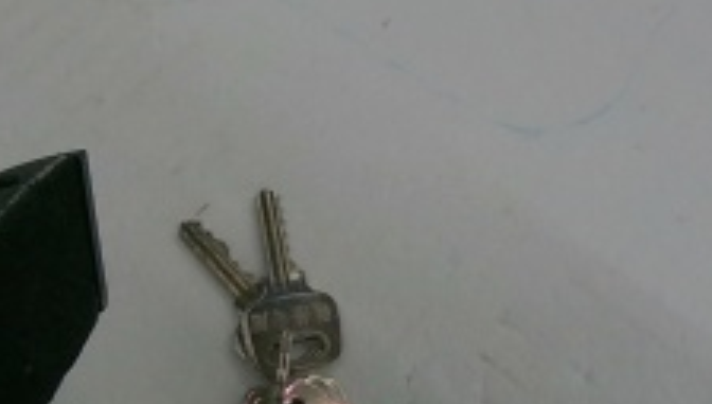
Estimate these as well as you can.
What's the camera depth reading for the point at (510, 77) (inches)? Leave out the unit.
8.6
Let me know the depth of the keys @ (290, 380). Measure in inches. Leave out the unit.
6.5
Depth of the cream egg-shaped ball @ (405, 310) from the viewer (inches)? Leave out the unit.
no cream egg-shaped ball visible
